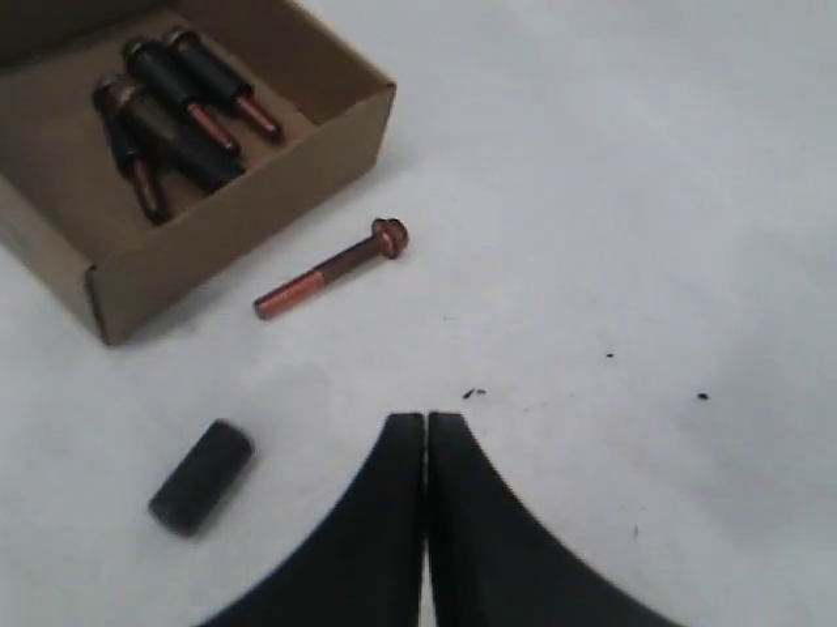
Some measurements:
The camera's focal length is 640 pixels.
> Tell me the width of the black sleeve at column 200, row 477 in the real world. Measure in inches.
0.8 in.
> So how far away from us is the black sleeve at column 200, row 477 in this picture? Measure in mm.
221 mm.
